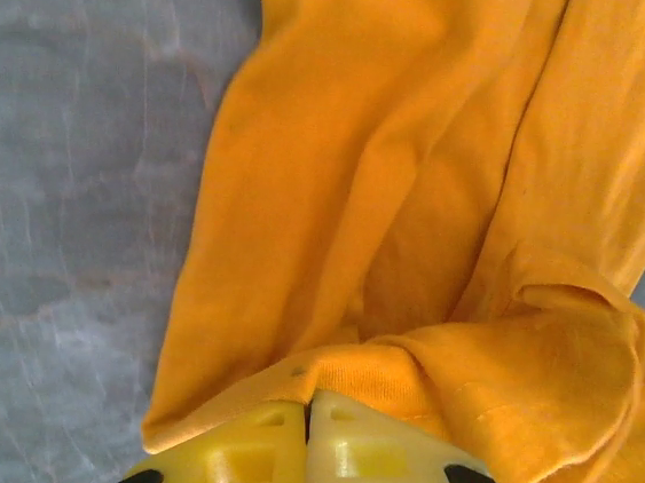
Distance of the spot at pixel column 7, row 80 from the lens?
From the lens, the spot at pixel column 7, row 80 is about 12.8 centimetres away.

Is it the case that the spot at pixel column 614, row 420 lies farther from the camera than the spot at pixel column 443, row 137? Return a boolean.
False

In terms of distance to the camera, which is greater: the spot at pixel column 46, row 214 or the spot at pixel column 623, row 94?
In this photo, of the spot at pixel column 46, row 214 and the spot at pixel column 623, row 94, the more distant one is the spot at pixel column 623, row 94.

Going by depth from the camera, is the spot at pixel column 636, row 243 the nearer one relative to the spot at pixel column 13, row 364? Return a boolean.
False

